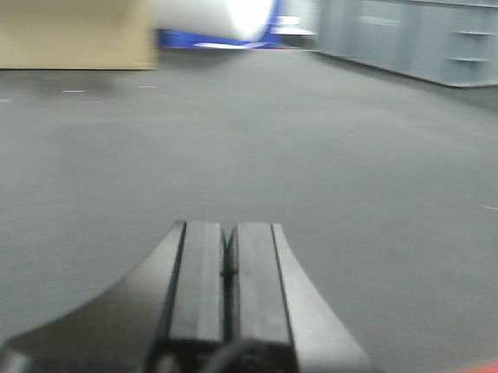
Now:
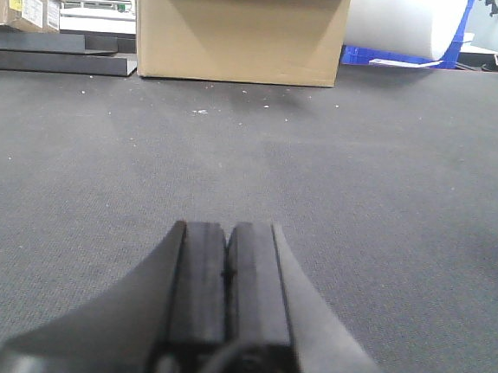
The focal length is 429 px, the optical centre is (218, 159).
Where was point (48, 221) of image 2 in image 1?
out of view
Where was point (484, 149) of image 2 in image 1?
[280, 116]
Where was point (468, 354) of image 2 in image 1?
hidden
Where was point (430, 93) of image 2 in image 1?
[251, 72]
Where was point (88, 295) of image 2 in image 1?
out of view
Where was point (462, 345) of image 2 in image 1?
hidden
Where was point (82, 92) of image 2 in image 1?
out of view
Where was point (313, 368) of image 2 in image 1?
on the gripper
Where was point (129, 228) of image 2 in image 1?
out of view
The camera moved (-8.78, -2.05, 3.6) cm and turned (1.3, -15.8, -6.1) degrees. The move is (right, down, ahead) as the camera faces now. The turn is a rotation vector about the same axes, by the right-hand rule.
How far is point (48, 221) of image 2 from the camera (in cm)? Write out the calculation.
Match in image 1: out of view, so can't triangulate
Estimated depth ≈ 38.0 cm
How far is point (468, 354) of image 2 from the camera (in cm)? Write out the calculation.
Match in image 1: hidden, so can't triangulate
Estimated depth ≈ 27.3 cm
